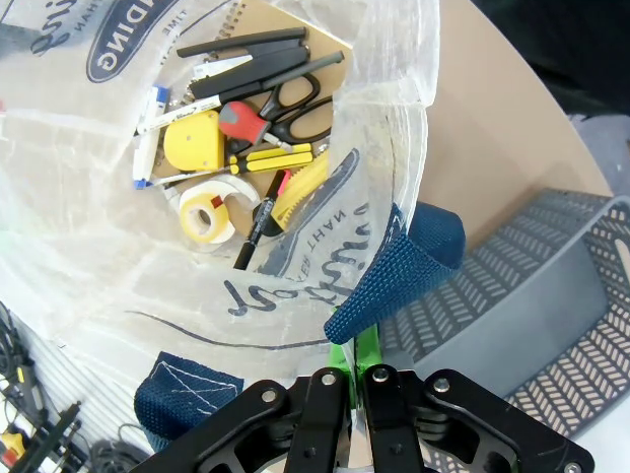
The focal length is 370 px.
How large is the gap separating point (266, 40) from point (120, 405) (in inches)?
27.96

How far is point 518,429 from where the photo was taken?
0.246 ft

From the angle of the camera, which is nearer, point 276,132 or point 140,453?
point 276,132

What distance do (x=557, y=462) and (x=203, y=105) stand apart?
350 mm

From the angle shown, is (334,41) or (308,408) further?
(334,41)

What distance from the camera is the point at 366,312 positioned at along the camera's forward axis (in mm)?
117

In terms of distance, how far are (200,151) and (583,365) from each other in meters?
0.506

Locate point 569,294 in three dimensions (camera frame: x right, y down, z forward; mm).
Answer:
(318, 71, 379)

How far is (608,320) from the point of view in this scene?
0.367m

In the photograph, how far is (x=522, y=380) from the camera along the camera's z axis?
1.348 ft

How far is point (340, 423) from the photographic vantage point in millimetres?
88

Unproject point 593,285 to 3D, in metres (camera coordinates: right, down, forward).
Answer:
(0.358, 0.061, 0.374)

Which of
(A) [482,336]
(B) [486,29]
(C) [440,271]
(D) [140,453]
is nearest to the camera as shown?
(C) [440,271]

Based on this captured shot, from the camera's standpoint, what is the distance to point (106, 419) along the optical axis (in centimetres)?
64.3

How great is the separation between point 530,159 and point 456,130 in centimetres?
9.3

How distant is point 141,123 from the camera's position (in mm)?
334

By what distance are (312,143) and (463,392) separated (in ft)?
0.936

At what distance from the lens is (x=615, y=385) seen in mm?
290

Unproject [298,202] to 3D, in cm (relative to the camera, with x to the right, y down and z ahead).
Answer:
(-1.5, -3.2, 34.5)

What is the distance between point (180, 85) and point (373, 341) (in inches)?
12.86

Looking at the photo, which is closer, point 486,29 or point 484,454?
point 484,454

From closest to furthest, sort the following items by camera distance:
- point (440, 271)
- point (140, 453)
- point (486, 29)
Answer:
point (440, 271)
point (486, 29)
point (140, 453)

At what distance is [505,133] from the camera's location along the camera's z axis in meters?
0.344
